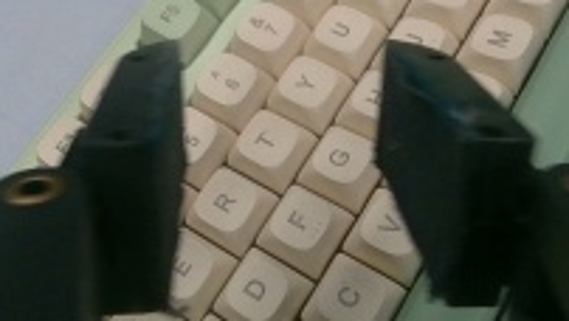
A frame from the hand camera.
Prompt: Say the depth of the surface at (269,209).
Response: 15.2 centimeters

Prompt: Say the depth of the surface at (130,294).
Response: 8.5 centimeters

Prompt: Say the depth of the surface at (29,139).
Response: 21.5 centimeters

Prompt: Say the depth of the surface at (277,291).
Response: 13.9 centimeters

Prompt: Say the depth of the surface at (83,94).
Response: 16.4 centimeters

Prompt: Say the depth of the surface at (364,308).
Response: 13.4 centimeters

